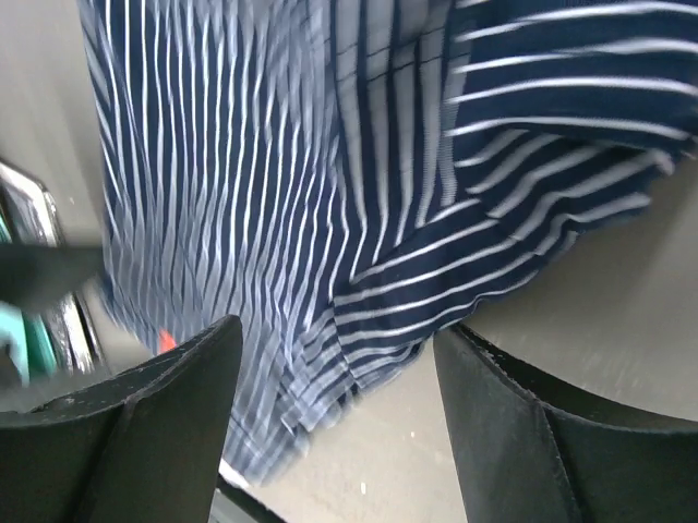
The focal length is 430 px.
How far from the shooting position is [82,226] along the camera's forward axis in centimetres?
27.8

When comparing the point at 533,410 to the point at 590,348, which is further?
the point at 590,348

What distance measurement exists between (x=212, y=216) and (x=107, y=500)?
12.8 cm

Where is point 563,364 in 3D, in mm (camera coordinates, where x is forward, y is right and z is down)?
(132, 67, 31)

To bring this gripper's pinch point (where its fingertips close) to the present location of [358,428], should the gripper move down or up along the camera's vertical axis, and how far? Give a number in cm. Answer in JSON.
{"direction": "down", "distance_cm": 6.2}

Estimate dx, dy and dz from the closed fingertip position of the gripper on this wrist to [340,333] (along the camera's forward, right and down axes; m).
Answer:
(0.002, 0.001, 0.004)

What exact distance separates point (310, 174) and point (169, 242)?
96 millimetres

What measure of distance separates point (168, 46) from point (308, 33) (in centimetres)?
6.5

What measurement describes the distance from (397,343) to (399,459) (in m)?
0.095

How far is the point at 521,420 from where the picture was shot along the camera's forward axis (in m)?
0.077

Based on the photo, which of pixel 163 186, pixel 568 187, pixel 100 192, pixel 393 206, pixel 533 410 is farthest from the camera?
pixel 100 192

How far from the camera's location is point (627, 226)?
10.4 cm

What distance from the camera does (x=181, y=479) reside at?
0.092 m

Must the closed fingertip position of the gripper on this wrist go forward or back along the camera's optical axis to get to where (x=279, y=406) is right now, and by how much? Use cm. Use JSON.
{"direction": "forward", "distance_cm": 4.5}

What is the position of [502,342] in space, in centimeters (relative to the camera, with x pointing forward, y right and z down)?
(14.1, 5.1, 2.6)

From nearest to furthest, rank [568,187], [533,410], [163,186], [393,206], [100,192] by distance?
[533,410], [568,187], [393,206], [163,186], [100,192]

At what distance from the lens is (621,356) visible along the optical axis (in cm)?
12.1

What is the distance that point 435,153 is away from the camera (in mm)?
112

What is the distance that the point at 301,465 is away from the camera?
0.269m

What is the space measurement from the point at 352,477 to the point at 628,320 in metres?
0.178

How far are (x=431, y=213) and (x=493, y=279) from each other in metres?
0.026

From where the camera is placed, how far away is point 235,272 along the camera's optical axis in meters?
0.183

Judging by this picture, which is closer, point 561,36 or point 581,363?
point 561,36

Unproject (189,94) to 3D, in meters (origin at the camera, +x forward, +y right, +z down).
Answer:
(0.157, -0.059, -0.063)

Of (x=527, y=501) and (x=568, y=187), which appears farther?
(x=568, y=187)

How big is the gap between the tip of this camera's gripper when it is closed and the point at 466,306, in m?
0.045

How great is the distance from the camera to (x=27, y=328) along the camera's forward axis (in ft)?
1.149
